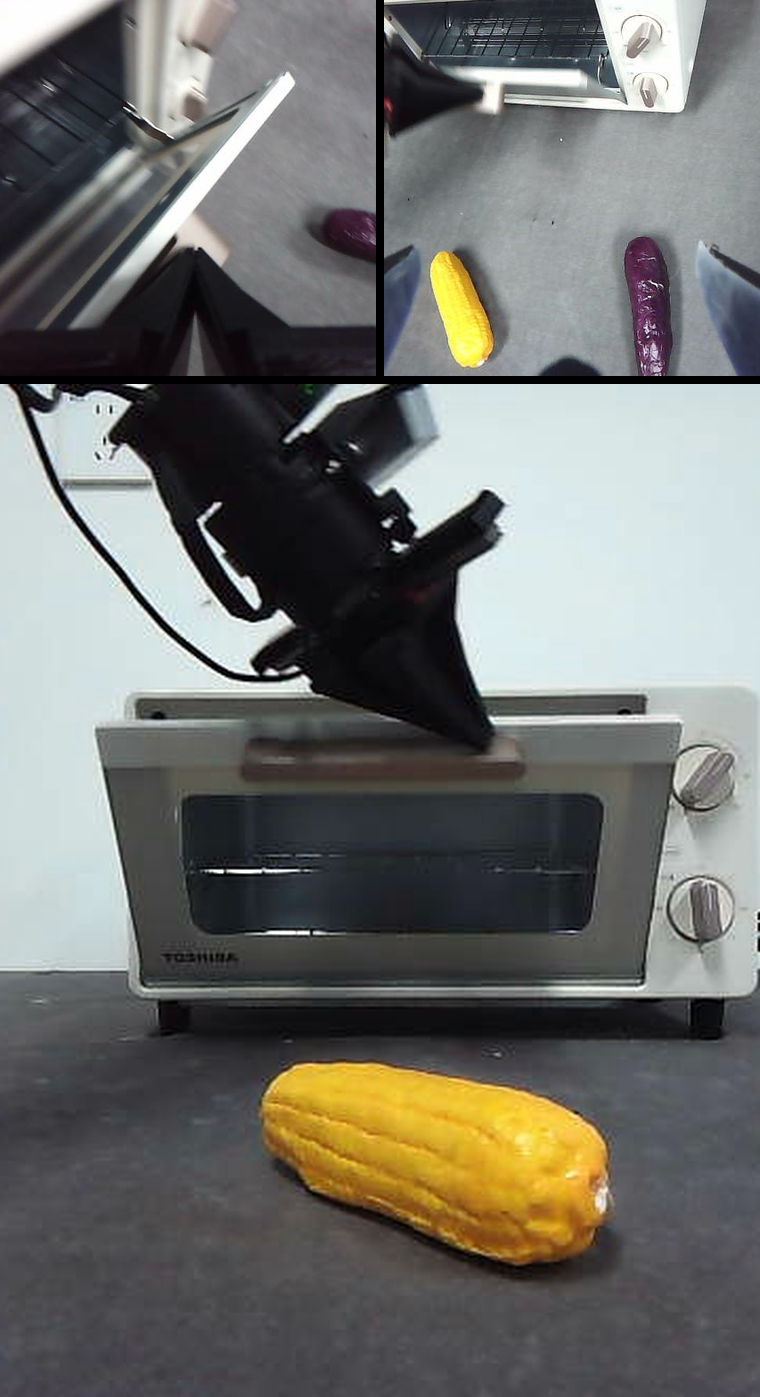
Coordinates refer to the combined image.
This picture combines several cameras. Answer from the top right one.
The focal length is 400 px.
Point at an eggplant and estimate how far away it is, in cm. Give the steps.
Position in the image: (650, 315)
Opposite edges: (632, 316), (670, 312)
Span in pixels = sqrt((670 - 632)**2 + (316 - 312)**2) = 38 px
True span ~ 3.6 cm
Distance from the camera = focal length * true span / span in pixels = 400 * 3.6 / 38 = 37.9 cm
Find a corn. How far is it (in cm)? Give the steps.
Position in the image: (461, 309)
Opposite edges: (446, 251), (478, 366)
Span in pixels = sqrt((478 - 446)**2 + (366 - 251)**2) = 119 px
True span ~ 12.9 cm
Distance from the camera = focal length * true span / span in pixels = 400 * 12.9 / 119 = 43.4 cm
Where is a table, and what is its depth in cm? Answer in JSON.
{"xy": [566, 189], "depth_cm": 48.7}
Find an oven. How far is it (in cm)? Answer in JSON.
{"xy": [665, 18], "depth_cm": 34.0}
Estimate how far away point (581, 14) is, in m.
0.565
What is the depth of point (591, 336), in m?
0.407
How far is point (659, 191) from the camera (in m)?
0.453
